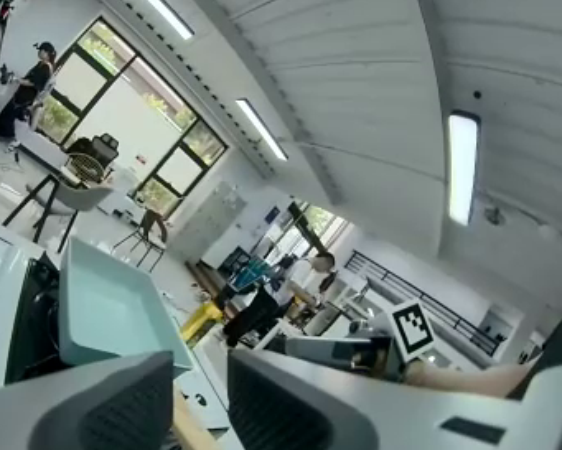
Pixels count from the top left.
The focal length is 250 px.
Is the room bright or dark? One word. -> Bright
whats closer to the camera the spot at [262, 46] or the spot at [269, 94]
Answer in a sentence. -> Pretty sure it's the spot at [262, 46].
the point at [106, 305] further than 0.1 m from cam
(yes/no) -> Yes
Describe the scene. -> A tilted, wide-angle view shows a bright indoor workspace with white walls, large windows and long ceiling lights. Dark gripper fingers fill the bottom edge, with a pale blue-green tray behind them on the left. Chairs, people and cluttered work areas are visible further back.
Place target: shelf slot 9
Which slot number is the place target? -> Slot 9
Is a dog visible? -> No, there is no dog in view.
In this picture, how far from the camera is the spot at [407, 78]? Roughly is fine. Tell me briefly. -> Roughly 1.8 m from the viewpoint.
